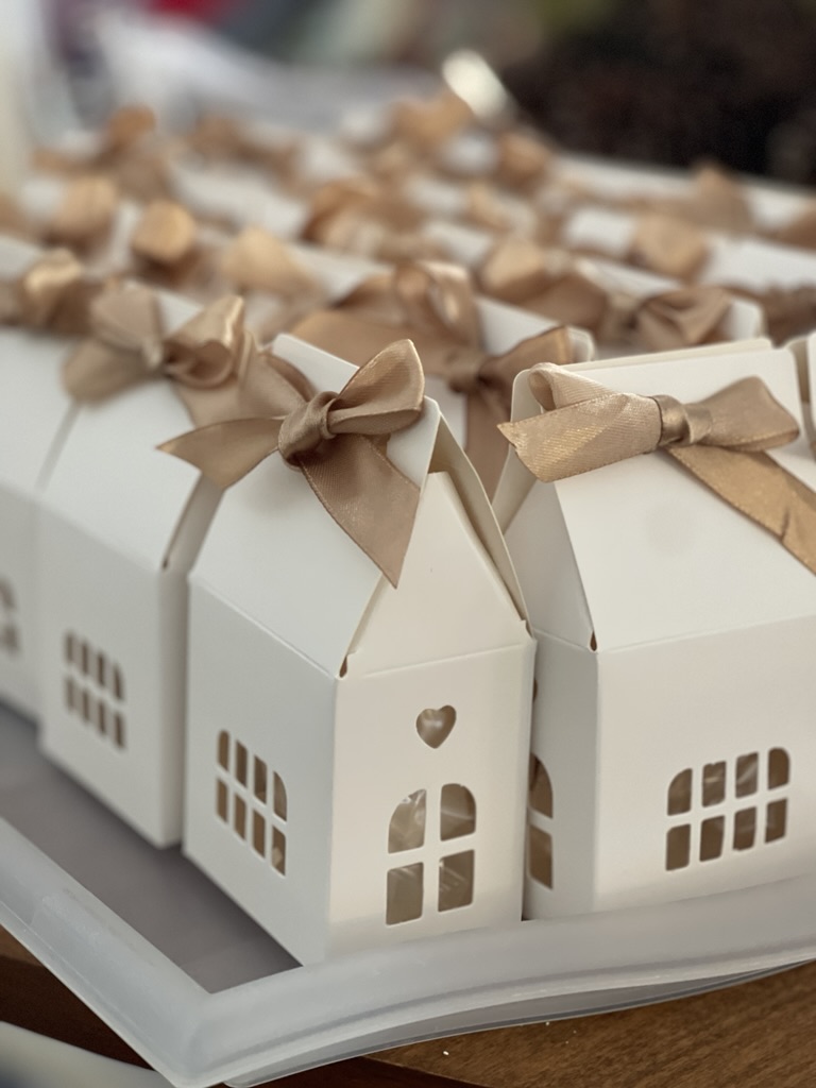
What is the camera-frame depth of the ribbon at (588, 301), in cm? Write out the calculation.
Opposite edges: (474, 269), (722, 333)
Physical size across the line of sight ~ 10.0 cm
Apparent size = sqrt((722 - 474)**2 + (333 - 269)**2) = 256 px
Focal length ~ 2010 px
Distance = focal length * physical size / apparent size = 2010 * 10.0 / 256 = 78.5 cm
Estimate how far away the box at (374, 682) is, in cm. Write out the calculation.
Opposite edges: (428, 397), (416, 936)
Physical size across the line of sight ~ 17.7 cm
Apparent size = sqrt((428 - 416)**2 + (936 - 397)**2) = 539 px
Distance = focal length * physical size / apparent size = 2010 * 17.7 / 539 = 66.0 cm
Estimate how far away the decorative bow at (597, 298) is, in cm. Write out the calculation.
Opposite edges: (474, 269), (722, 333)
Physical size across the line of sight ~ 10.0 cm
Apparent size = sqrt((722 - 474)**2 + (333 - 269)**2) = 256 px
Distance = focal length * physical size / apparent size = 2010 * 10.0 / 256 = 78.5 cm
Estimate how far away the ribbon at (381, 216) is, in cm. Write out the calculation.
Opposite edges: (304, 221), (445, 251)
Physical size across the line of sight ~ 6.9 cm
Apparent size = sqrt((445 - 304)**2 + (251 - 221)**2) = 144 px
Distance = focal length * physical size / apparent size = 2010 * 6.9 / 144 = 96.3 cm
